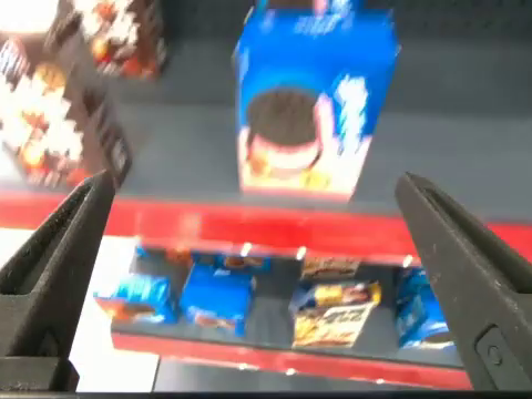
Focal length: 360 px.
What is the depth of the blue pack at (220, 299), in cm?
58.4
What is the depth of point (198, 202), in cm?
30.8
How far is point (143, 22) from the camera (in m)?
0.381
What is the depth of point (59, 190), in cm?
32.5
